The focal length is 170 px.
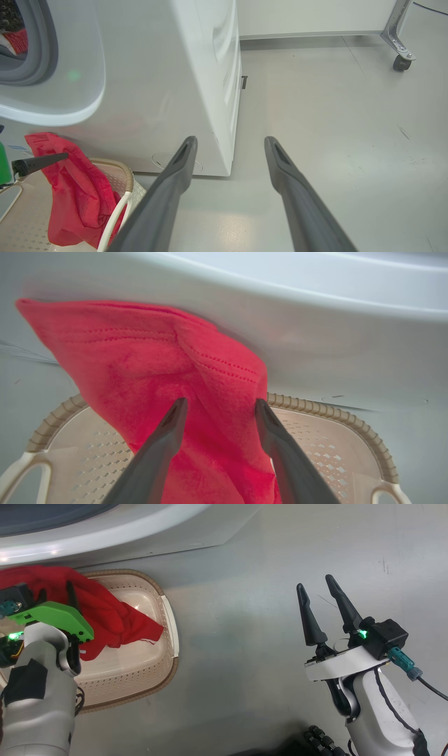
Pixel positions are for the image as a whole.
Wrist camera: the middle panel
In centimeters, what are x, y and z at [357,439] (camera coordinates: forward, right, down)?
(14.2, 11.3, 4.6)

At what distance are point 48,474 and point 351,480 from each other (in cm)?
26.0

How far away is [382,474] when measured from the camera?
13.7 centimetres

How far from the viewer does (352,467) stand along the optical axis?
0.160 meters

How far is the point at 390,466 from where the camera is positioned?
131 mm

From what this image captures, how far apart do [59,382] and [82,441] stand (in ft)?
0.544

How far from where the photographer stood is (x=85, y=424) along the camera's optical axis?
0.134 m

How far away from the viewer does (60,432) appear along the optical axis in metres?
0.117

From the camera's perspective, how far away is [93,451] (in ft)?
0.531

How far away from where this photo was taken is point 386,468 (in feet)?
0.437

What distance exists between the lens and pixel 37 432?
10.6 cm

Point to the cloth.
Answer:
(157, 367)

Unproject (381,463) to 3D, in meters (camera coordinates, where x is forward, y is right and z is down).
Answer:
(0.136, 0.130, 0.064)
